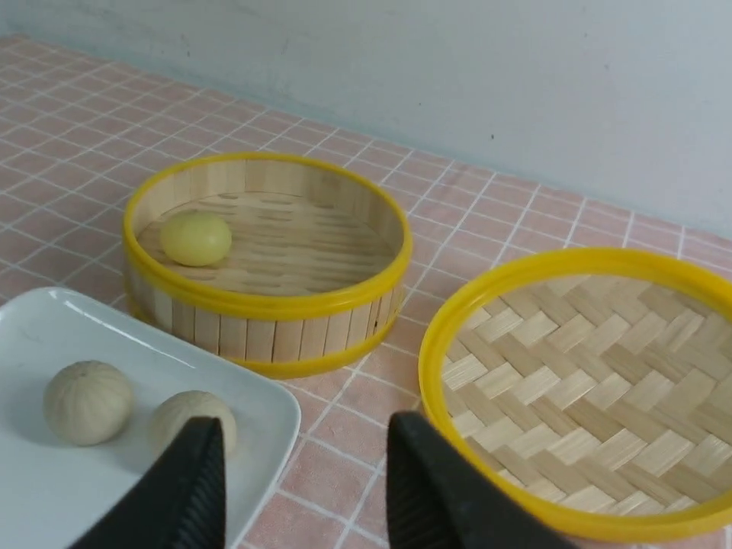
object width the yellow bun at pixel (196, 235): 2.1 inches
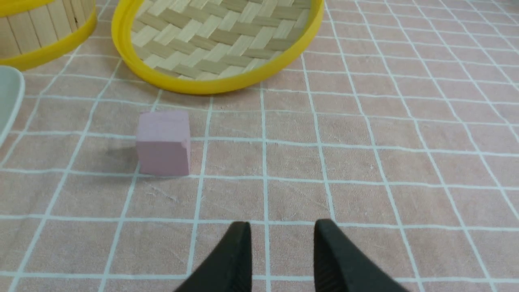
object width the pink cube at pixel (163, 144): 1.4 inches
